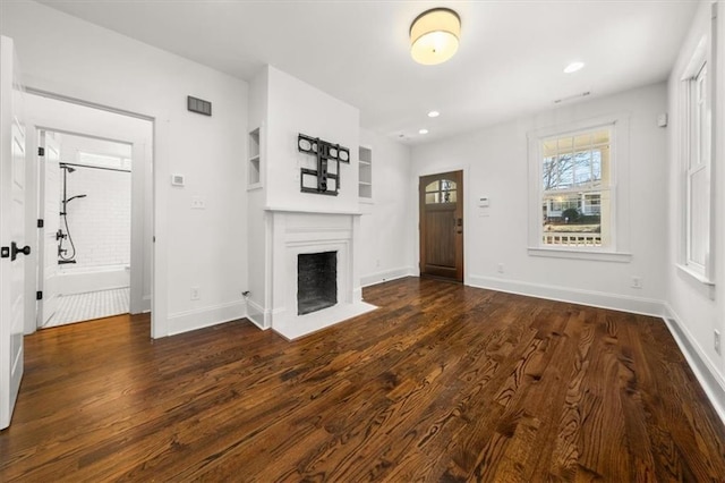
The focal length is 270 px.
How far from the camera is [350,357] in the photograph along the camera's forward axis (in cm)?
216

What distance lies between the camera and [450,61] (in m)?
2.73

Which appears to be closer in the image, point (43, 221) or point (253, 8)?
point (253, 8)

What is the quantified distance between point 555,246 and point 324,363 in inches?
144

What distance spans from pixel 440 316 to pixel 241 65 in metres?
3.48

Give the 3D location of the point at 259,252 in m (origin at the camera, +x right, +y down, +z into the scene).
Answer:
(-1.11, 0.12, 2.93)

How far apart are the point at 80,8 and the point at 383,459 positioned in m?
3.72

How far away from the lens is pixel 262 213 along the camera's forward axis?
2.87 m

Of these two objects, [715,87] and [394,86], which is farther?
[394,86]

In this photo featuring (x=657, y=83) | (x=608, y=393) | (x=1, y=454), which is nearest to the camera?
(x=1, y=454)

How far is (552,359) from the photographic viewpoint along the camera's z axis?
211 cm

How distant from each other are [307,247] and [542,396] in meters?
2.49

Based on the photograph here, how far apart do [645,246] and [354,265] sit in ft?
11.6

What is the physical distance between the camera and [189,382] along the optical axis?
5.99ft

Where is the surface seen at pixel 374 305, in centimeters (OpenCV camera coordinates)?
(16, 84, 354)

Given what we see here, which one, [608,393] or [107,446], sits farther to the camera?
[608,393]

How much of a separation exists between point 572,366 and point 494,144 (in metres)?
3.53

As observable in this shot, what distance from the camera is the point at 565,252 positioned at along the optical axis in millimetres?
3758

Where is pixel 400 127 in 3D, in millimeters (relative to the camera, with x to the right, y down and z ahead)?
(641, -1924, 4555)

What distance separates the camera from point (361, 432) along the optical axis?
4.53 feet

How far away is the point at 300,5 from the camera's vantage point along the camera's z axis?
2039 mm

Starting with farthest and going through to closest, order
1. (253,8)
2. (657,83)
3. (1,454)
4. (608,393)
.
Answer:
(657,83)
(253,8)
(608,393)
(1,454)

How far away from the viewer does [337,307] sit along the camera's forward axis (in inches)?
135
